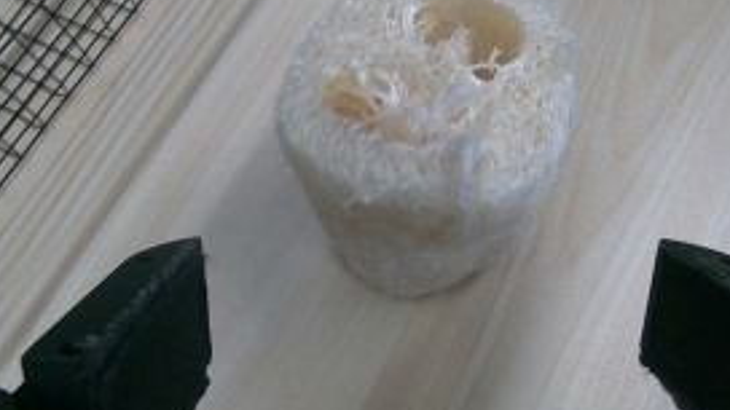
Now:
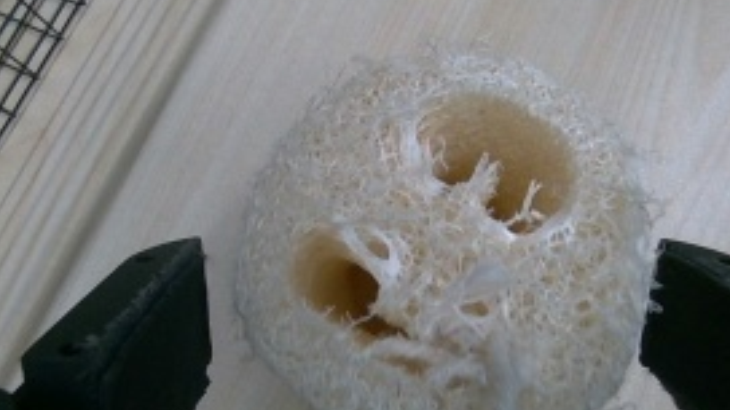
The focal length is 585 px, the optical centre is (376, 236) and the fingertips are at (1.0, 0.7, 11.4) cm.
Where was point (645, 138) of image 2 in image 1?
[608, 100]
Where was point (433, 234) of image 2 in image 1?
[422, 73]
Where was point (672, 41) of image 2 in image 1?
[630, 28]
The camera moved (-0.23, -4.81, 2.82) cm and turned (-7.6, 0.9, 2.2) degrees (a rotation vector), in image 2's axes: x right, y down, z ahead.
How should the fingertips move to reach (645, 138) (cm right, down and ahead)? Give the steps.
In image 1: (608, 100)
Lens distortion: small
With the camera's turn undone = (608, 100) rotated by (7.6, -0.9, -2.2) degrees = (600, 7)
Parallax in y = 7 - 138 = -131 px
Pixels from centre = 7 - 236 = -229 px
Depth = (focal length · move down - pixels from centre · move ahead) / parallax = (585 · (-4.81) - (-229) · 2.82) / (-131) = (-2813.85 - (-645.78)) / (-131) = -2168.07 / (-131) = 16.6 cm
Right of the camera = (x - centre x) · depth / focal length = (645 - 376) · 16.6 / 585 = 7.6 cm
Down from the camera = (y - centre y) · depth / focal length = (138 - 236) · 16.6 / 585 = -2.8 cm
Offset = (right, down, depth) - fingertips = (7.6, -2.8, 16.6) - (1.0, 0.7, 11.4) = (6.6, -3.5, 5.2) cm
Would closing now pinch that exact spot? no
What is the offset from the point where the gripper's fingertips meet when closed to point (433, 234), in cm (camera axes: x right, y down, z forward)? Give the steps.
In image 1: (422, 73)
Lens distortion: small
With the camera's turn undone = (422, 73) rotated by (7.6, -0.9, -2.2) degrees = (407, -16)
Parallax in y = -16 - 234 = -250 px
Pixels from centre = -16 - 236 = -252 px
Depth = (focal length · move down - pixels from centre · move ahead) / parallax = (585 · (-4.81) - (-252) · 2.82) / (-250) = (-2813.85 - (-710.64)) / (-250) = -2103.21 / (-250) = 8.4 cm
Right of the camera = (x - centre x) · depth / focal length = (433 - 376) · 8.4 / 585 = 0.8 cm
Down from the camera = (y - centre y) · depth / focal length = (234 - 236) · 8.4 / 585 = 0.0 cm
Offset = (right, down, depth) - fingertips = (0.8, 0.0, 8.4) - (1.0, 0.7, 11.4) = (-0.2, -0.7, -3.0) cm
Would closing now pinch that exact spot? maybe
